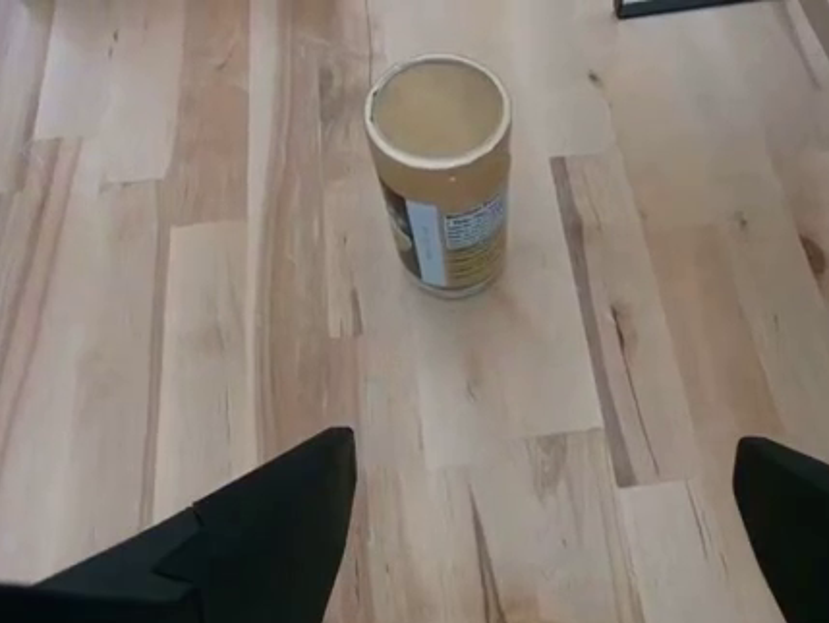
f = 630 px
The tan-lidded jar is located 161 mm from the end effector's fingertips.
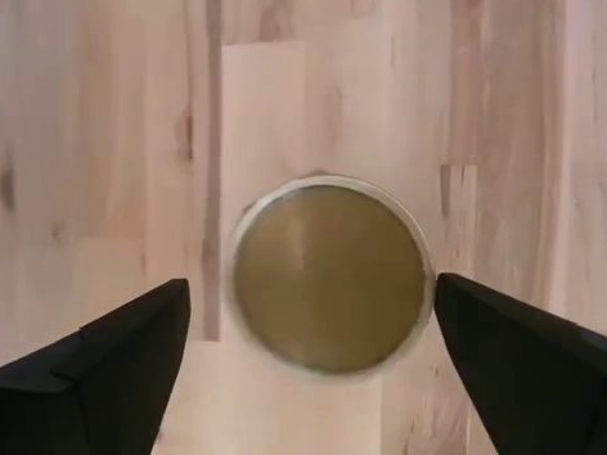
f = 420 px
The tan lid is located 9 mm from the end effector's fingertips.
